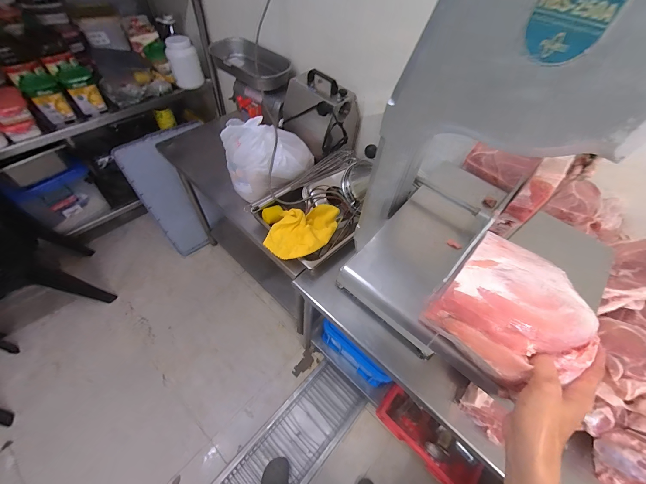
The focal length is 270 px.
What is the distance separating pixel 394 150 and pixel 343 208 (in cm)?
53.3

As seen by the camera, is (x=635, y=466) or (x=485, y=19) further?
(x=635, y=466)

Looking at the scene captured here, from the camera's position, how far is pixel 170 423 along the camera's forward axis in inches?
55.07

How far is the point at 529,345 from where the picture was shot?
313 millimetres

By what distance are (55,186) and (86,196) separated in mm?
149

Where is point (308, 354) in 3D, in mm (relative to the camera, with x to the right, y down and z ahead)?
(-83, 660, 1601)

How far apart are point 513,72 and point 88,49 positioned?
210.4 centimetres

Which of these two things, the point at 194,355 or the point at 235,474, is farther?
the point at 194,355

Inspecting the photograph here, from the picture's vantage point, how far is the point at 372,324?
0.842 metres

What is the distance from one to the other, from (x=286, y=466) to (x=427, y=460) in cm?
66.1

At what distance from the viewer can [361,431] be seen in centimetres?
137.6

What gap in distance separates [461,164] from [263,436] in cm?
151.4

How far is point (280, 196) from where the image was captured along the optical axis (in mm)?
985

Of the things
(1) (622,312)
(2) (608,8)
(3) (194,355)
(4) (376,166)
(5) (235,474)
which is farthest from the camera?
(3) (194,355)

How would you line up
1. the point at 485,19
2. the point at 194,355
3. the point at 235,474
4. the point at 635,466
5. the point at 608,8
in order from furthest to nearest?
the point at 194,355 → the point at 235,474 → the point at 635,466 → the point at 485,19 → the point at 608,8

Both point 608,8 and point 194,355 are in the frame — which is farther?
point 194,355

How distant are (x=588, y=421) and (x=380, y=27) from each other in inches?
76.19

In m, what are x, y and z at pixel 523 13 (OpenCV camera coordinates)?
(0.192, -0.219, 0.263)

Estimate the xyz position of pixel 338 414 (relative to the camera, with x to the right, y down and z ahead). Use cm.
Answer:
(8.4, 91.1, 144.8)

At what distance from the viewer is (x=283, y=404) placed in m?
1.461

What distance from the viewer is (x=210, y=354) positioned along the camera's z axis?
5.206 ft

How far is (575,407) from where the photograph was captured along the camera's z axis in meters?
0.305

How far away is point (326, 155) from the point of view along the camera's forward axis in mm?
1109
